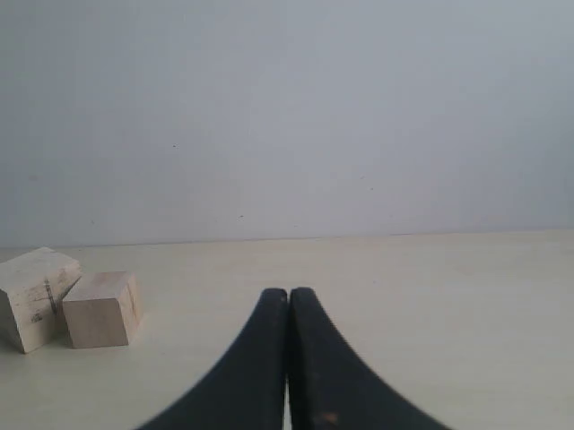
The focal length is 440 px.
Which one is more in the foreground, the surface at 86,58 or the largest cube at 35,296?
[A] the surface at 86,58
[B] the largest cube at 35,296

B

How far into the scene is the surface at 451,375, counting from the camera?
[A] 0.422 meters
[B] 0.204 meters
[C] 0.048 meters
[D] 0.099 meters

A

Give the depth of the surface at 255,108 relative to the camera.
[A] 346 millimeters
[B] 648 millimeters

B

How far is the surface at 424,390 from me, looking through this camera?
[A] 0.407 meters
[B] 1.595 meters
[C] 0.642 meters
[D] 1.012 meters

A

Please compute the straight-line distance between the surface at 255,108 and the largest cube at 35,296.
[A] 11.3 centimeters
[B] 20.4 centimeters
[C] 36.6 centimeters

C

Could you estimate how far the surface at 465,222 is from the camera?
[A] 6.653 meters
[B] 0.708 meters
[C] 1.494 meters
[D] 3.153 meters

B

